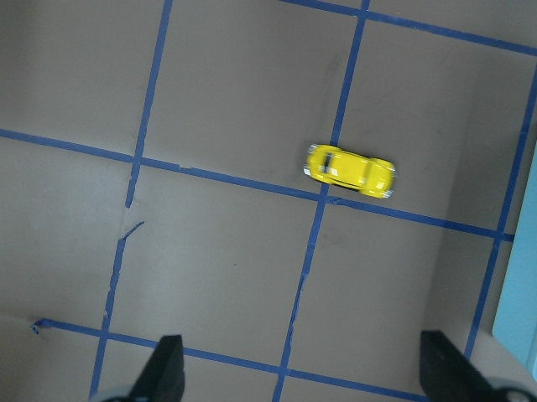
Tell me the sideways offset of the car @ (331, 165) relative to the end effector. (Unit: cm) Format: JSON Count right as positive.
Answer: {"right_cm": 6.3}
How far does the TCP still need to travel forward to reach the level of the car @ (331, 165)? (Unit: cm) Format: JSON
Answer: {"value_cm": 33.9}
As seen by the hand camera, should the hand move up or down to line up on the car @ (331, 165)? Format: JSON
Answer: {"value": "up"}
